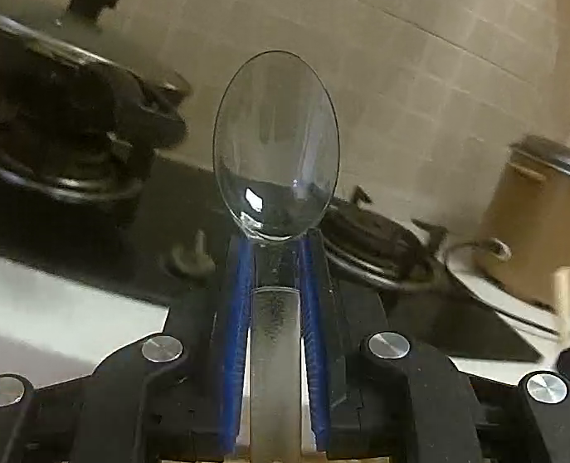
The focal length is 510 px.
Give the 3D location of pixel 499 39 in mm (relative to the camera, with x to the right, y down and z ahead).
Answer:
(438, -369, 910)

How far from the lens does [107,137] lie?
58.5 centimetres

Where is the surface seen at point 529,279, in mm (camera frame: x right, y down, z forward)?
(386, 91, 749)

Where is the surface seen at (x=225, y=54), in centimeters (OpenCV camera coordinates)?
(-10.1, -29.4, 81.4)

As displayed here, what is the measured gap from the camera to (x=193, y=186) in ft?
2.249

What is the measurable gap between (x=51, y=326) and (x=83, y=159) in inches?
10.73

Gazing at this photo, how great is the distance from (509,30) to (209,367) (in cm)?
103.5

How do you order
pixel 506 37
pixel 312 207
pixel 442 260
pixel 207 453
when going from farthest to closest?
pixel 506 37
pixel 442 260
pixel 312 207
pixel 207 453

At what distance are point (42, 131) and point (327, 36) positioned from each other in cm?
53.1

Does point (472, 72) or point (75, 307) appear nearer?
point (75, 307)

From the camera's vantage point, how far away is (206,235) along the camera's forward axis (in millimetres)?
552

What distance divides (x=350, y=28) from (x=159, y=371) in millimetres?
861

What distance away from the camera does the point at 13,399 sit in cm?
6.9

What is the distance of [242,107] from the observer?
0.125 meters

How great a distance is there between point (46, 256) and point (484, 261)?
0.669 metres

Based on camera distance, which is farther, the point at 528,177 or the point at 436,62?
the point at 436,62

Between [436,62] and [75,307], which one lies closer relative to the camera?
[75,307]

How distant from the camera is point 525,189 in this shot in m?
0.753

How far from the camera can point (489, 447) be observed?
69 millimetres

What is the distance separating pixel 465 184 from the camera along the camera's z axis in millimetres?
1022

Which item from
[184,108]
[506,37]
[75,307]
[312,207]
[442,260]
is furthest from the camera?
[506,37]

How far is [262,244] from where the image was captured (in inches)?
4.61

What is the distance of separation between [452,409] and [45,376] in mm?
301
